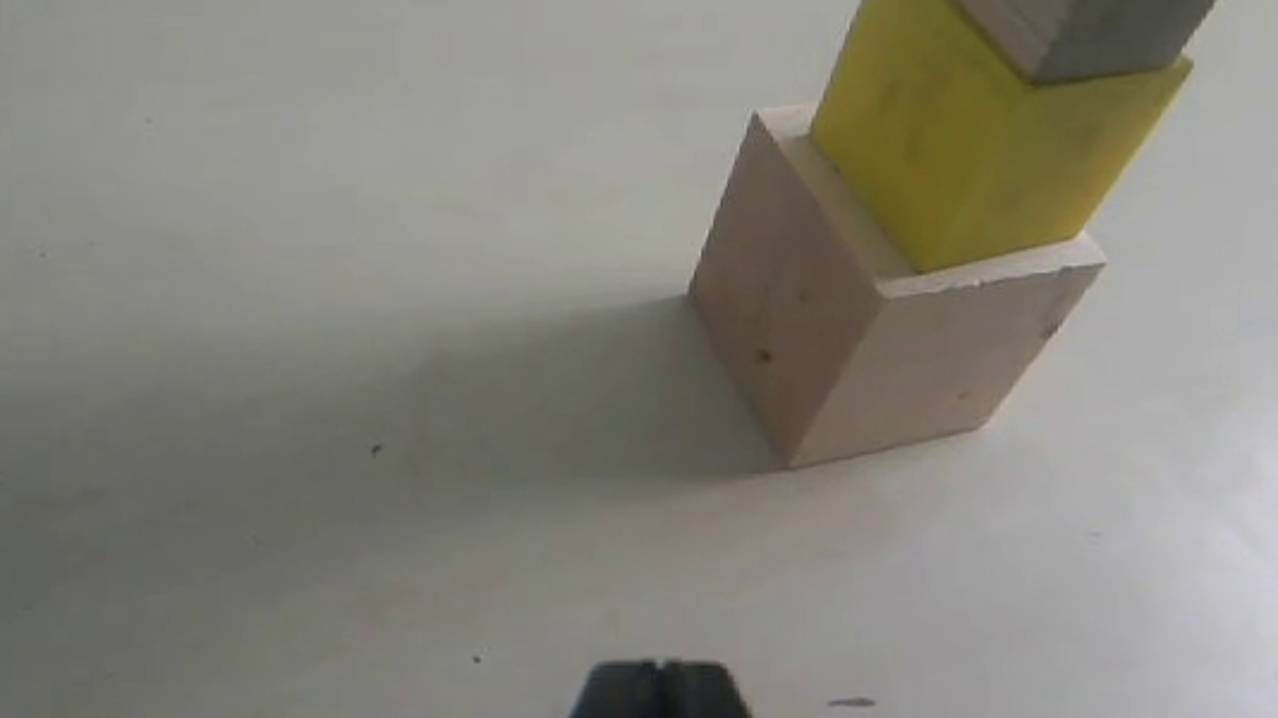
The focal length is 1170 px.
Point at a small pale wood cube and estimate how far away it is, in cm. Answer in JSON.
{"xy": [857, 357], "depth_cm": 32.7}
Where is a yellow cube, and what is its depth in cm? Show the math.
Pixel: (975, 161)
Edge pixels: (835, 71), (1110, 189)
Size in the image = sqrt((1110 - 835)^2 + (189 - 71)^2) = 299 px
Real size ≈ 8.1 cm
Distance = focal length * real size / size in the image = 1170 * 8.1 / 299 = 31.7 cm
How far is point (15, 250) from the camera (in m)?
0.348
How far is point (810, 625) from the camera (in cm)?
33.6
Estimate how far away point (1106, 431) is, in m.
0.415
